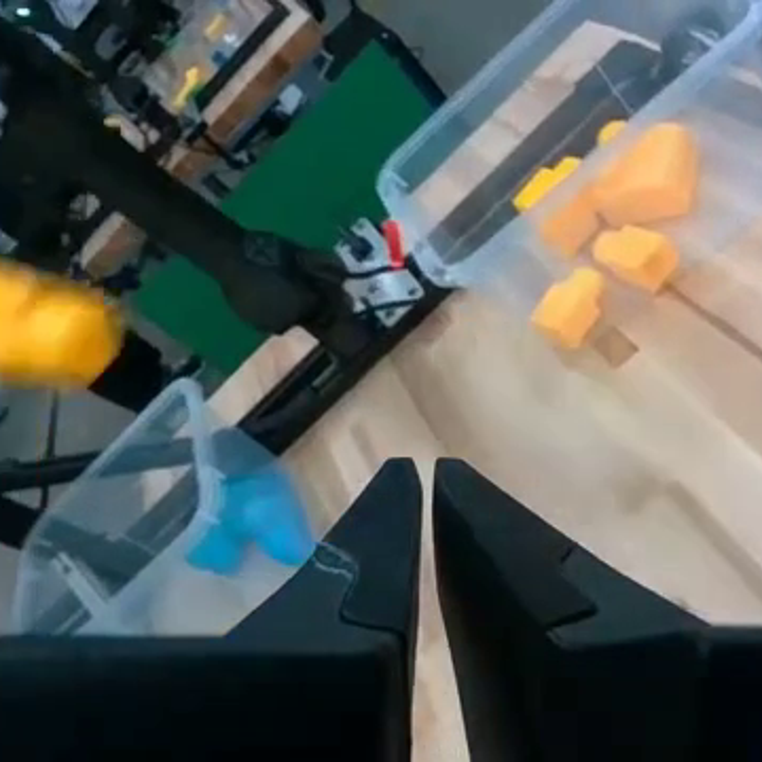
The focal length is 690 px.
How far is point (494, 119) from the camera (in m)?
0.595
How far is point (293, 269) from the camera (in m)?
0.607
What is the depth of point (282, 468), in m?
0.695
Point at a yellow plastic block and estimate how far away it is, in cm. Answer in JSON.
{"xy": [631, 250], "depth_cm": 48.3}
